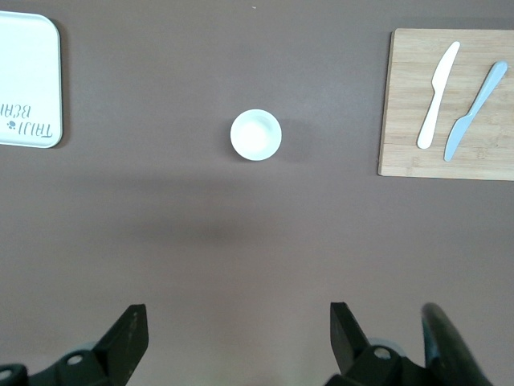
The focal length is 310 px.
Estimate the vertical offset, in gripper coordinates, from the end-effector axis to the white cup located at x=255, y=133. up: 11.6 centimetres
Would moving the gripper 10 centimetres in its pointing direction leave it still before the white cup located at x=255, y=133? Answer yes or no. yes
